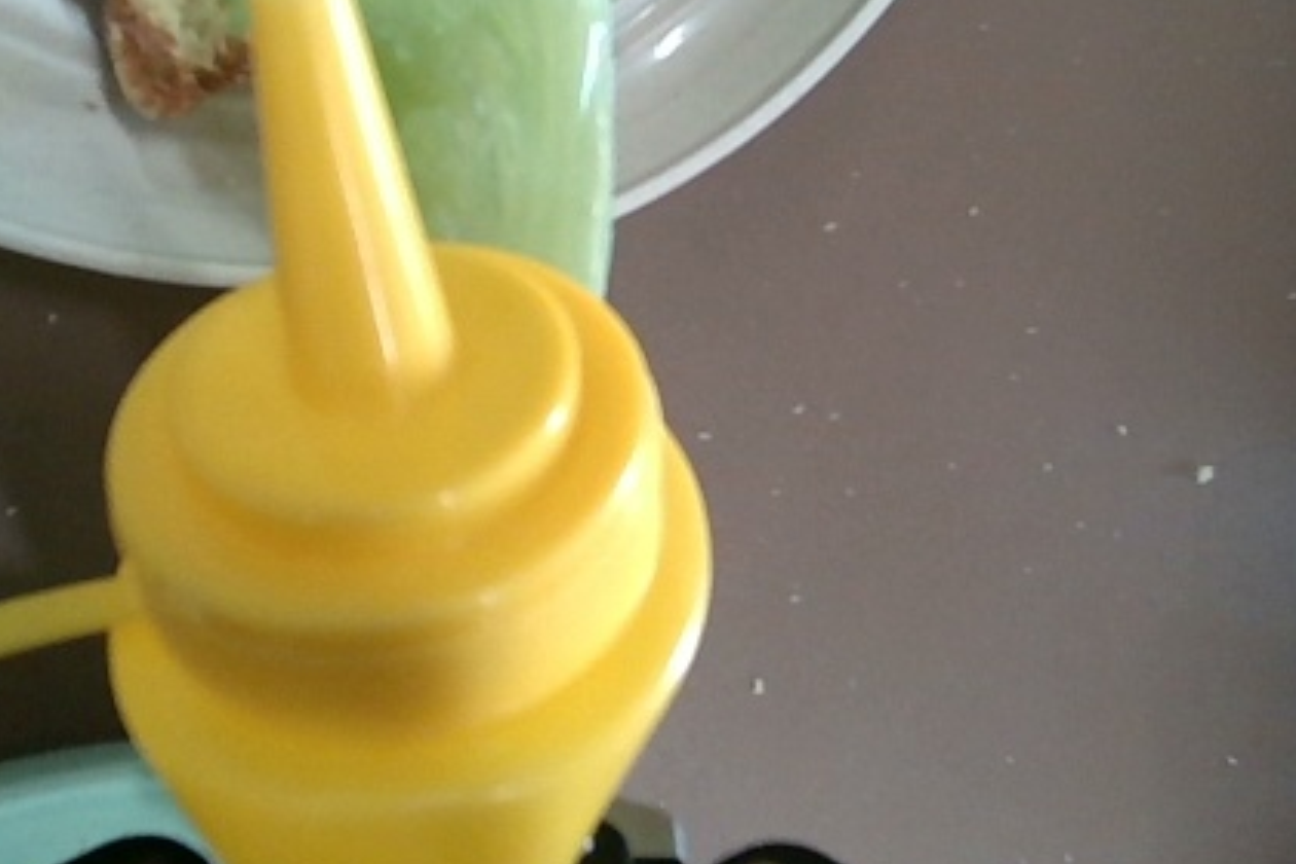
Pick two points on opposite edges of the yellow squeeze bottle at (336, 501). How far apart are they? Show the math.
Actual span ≈ 5.5 cm
Edges: (111, 432), (701, 615)
Span in pixels = √((701 − 111)² + (615 − 432)²) = 618 px
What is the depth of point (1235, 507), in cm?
29.3
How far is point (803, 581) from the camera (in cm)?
23.7
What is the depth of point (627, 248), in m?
0.194
